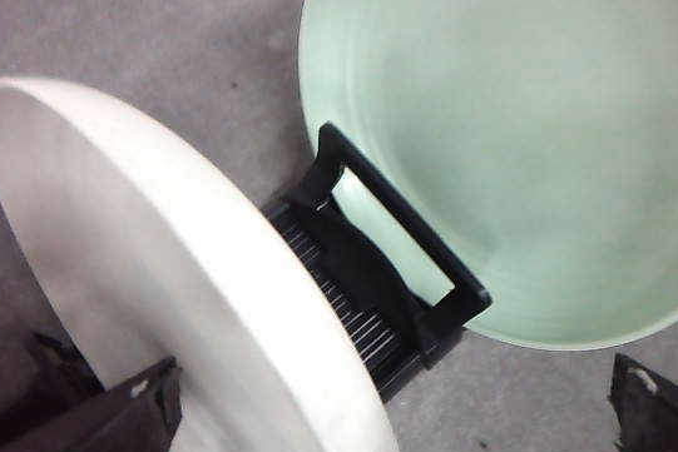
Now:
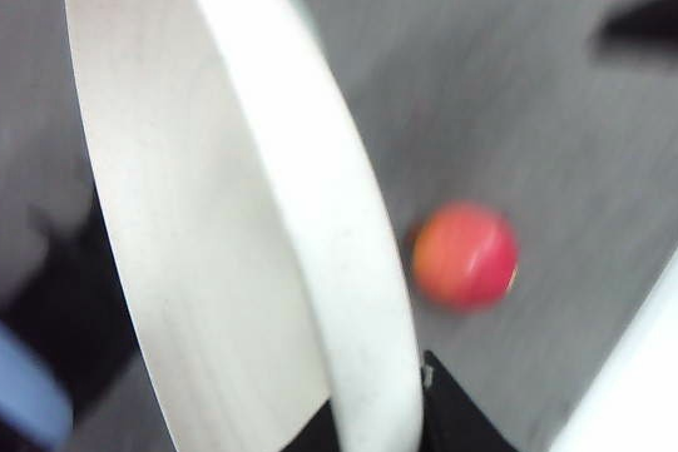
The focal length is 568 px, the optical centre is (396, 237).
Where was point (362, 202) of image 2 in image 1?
moved
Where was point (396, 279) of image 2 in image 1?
moved
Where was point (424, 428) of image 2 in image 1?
on the gripper
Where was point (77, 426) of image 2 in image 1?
out of view
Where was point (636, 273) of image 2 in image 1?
out of view
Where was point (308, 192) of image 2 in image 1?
moved
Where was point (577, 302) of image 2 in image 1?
out of view
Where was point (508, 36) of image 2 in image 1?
out of view
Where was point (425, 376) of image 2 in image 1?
on the gripper
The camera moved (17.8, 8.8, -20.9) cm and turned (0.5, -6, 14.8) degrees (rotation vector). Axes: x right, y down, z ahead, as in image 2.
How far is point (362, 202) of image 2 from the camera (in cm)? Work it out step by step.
Match in image 1: it moved, so can't triangulate
Depth ≈ 7.7 cm
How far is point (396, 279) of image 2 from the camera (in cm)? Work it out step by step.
Match in image 1: it moved, so can't triangulate
Depth ≈ 7.9 cm
